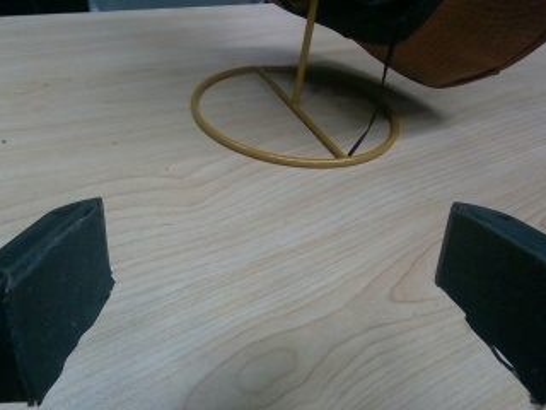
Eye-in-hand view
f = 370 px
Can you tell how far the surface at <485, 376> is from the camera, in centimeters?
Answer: 14.1 cm
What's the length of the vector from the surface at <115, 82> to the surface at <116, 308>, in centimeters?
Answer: 22.3 cm
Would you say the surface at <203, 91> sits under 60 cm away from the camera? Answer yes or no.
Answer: yes
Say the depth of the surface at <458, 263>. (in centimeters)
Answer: 9.2 cm
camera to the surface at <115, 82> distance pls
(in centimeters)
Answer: 29.6 cm
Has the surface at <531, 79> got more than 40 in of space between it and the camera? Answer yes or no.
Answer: no
